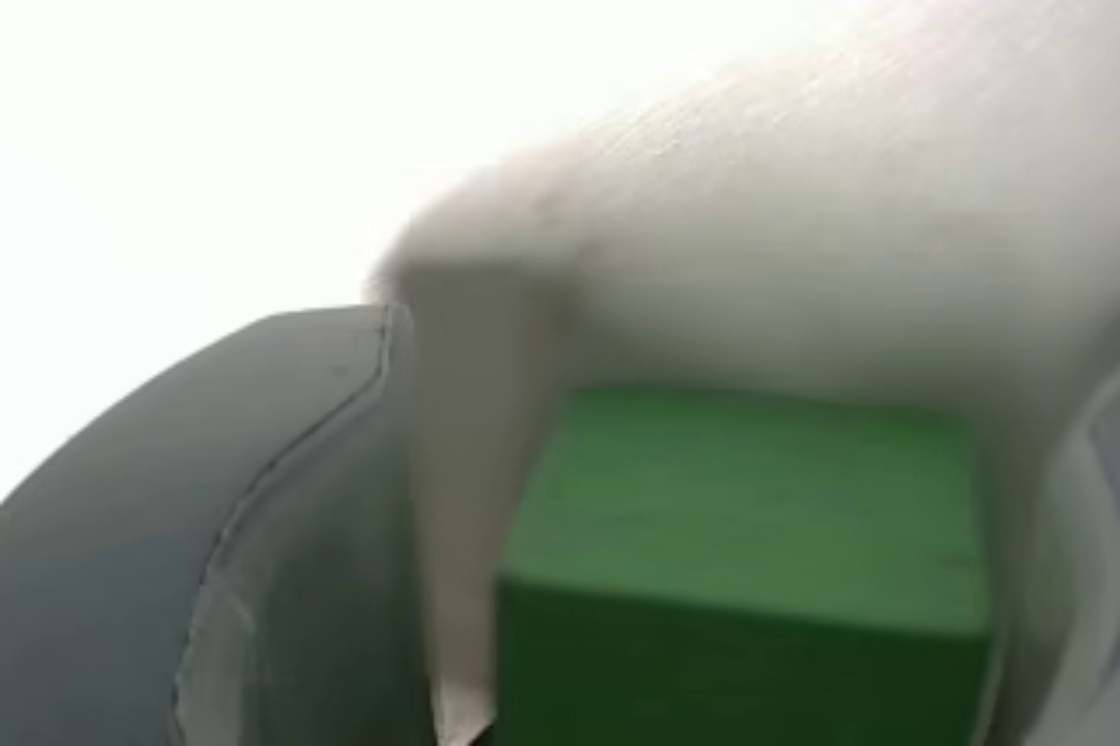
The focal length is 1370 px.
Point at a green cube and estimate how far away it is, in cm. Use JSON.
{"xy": [747, 593], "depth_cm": 11.3}
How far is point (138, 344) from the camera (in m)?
0.164
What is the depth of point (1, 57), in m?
0.151
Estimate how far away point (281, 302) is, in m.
0.155
